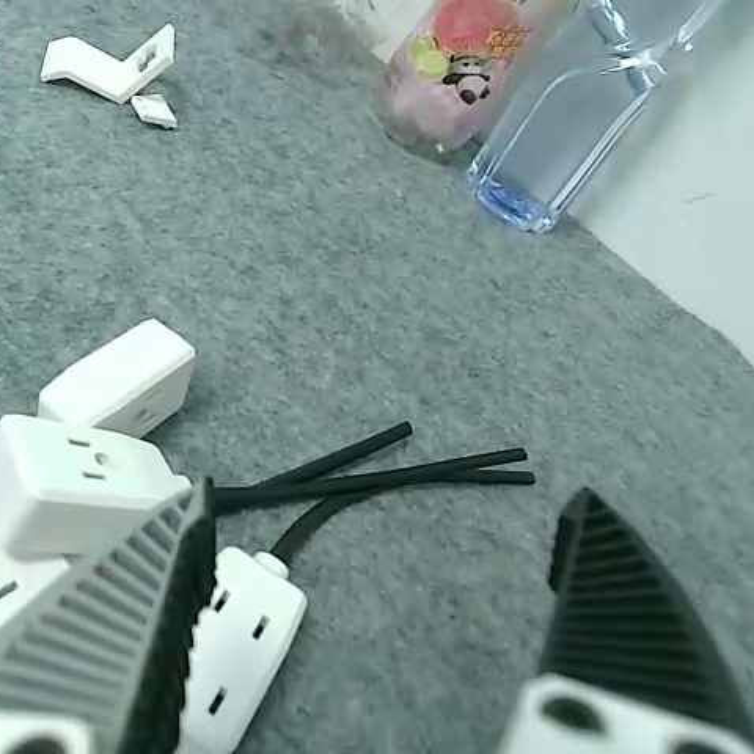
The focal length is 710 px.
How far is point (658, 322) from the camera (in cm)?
33.1
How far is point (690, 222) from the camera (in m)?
0.332
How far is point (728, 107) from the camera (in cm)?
30.6
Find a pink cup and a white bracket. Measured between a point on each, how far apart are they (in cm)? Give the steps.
Pink cup: at (462, 46), depth ~ 31.3 cm
White bracket: at (112, 62), depth ~ 28.4 cm
Gap in the image plane ~ 14.8 cm
Depth gap = 31.3 - 28.4 = 2.9 cm
Total distance = sqrt(gap in the image plane**2 + depth gap**2) = sqrt(14.8**2 + 2.9**2) = 15.1 cm
